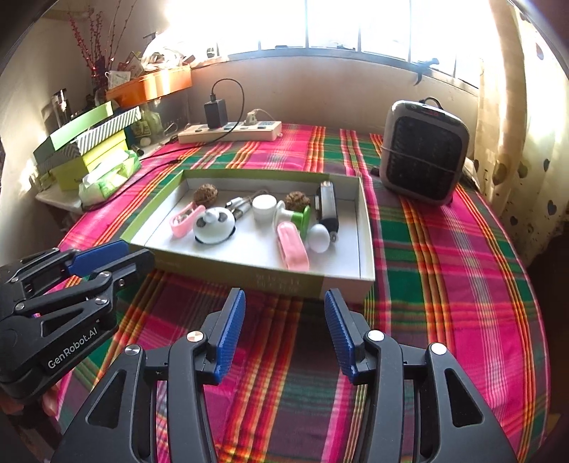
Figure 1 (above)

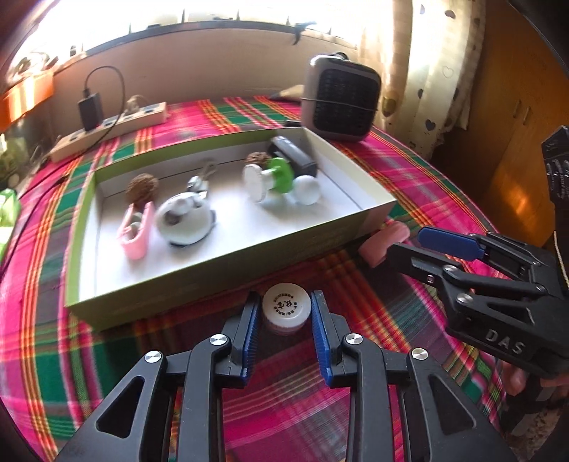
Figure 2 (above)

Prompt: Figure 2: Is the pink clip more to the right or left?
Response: Left

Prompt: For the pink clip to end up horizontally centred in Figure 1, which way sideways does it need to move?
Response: Right

